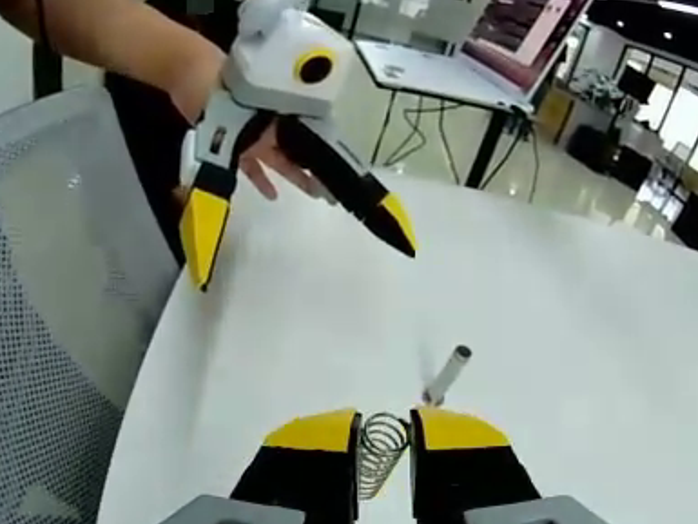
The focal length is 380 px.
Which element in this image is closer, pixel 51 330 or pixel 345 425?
pixel 345 425

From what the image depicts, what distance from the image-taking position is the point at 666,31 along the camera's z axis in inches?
134.28

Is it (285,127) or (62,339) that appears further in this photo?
(285,127)

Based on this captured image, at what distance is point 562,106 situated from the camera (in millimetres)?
4094

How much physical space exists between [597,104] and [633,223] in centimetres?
188.2

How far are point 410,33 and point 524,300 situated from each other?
16.741 ft

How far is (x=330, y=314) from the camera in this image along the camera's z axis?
31.5cm

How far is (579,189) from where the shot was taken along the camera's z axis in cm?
344.5

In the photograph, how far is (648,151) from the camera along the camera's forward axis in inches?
151.78

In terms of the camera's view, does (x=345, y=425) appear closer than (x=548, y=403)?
Yes

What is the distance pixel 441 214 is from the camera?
19.63 inches

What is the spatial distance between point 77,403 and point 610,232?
31.90 inches

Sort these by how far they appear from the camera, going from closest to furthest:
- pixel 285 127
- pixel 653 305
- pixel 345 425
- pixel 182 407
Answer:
pixel 345 425, pixel 182 407, pixel 285 127, pixel 653 305

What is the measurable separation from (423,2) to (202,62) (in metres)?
5.289

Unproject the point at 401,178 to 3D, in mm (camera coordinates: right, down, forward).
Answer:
(79, -126, 566)

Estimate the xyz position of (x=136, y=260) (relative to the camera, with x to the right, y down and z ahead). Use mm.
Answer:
(-167, 0, 270)

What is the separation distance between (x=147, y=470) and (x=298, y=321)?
16.4 cm

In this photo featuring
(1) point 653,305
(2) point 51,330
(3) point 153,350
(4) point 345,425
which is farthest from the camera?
(1) point 653,305

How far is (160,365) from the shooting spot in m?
0.238

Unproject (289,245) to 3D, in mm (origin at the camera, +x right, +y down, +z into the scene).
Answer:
(-59, -16, 377)

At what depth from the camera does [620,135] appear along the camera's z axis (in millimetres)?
3927

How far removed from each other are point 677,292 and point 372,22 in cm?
514.6

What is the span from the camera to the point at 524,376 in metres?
0.300
